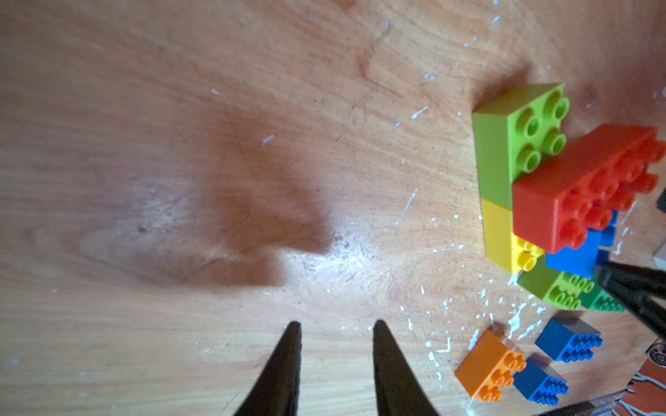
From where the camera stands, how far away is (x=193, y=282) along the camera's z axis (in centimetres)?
9.7

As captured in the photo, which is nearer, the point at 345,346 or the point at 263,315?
the point at 263,315

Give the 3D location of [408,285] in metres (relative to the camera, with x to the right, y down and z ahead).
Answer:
(0.045, 0.048, 0.143)

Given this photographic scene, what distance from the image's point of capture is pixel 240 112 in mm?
82

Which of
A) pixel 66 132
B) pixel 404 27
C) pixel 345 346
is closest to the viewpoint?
pixel 66 132

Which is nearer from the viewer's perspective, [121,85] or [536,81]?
[121,85]

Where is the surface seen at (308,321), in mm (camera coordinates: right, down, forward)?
(-15, 60, 125)

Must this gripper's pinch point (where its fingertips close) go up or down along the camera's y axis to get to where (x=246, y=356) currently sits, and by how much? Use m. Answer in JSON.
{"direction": "down", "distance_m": 0.024}

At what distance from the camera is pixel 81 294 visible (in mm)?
84

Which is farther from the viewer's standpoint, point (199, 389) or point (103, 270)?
point (199, 389)

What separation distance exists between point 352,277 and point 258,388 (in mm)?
69

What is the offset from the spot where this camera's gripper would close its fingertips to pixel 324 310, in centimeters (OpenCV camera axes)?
(-0.6, 0.5, 3.1)

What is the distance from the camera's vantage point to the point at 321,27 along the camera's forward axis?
3.19 inches

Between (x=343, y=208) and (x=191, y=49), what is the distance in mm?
77

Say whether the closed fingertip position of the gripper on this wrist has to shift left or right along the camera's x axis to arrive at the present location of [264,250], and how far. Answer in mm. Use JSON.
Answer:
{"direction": "left", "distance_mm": 32}

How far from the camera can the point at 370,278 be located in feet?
0.426

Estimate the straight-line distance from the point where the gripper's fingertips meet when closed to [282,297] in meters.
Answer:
0.033

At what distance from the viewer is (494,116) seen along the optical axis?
0.106 meters

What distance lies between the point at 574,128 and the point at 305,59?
17.4 centimetres

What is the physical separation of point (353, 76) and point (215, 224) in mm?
76

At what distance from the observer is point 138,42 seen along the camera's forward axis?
0.067 m

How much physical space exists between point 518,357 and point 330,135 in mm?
227

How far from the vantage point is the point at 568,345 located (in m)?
0.217

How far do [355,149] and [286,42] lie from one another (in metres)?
0.045

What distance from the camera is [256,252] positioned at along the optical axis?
10.2 cm

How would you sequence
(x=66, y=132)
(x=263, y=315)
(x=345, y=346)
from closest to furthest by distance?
(x=66, y=132)
(x=263, y=315)
(x=345, y=346)

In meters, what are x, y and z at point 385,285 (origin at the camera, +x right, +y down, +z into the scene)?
(0.029, 0.045, 0.136)
